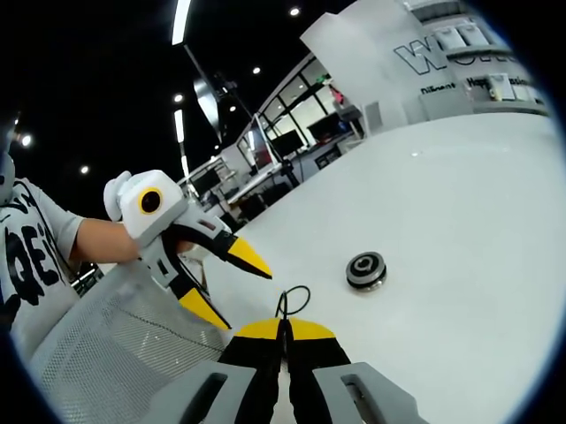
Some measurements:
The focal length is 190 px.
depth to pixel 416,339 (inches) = 3.7
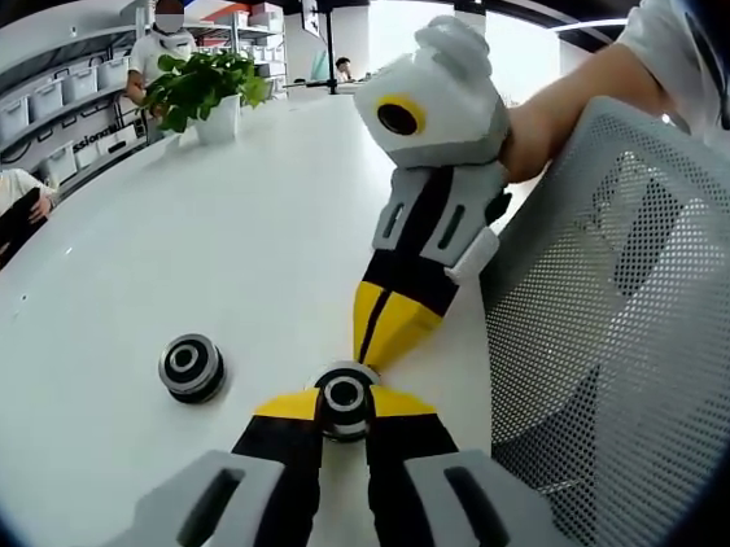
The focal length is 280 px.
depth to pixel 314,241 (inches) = 9.9
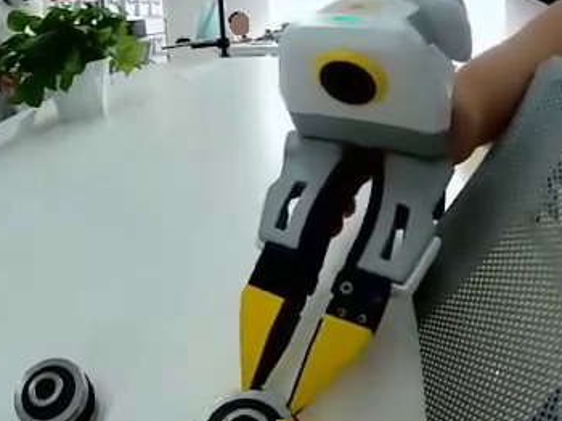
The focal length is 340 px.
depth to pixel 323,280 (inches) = 8.5
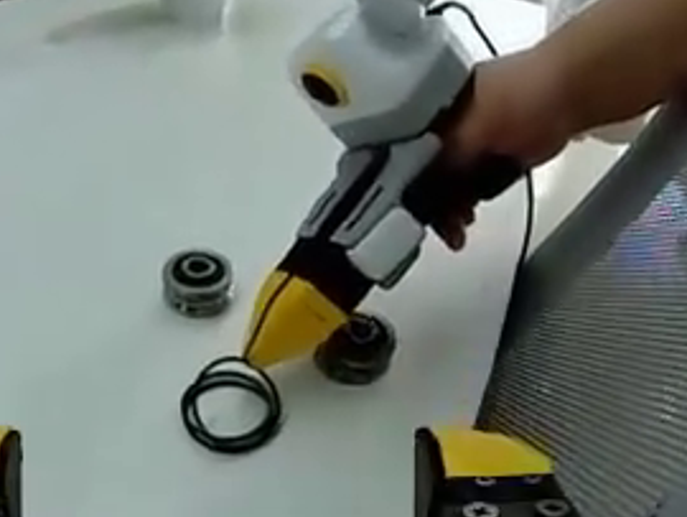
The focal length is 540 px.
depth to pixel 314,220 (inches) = 11.1
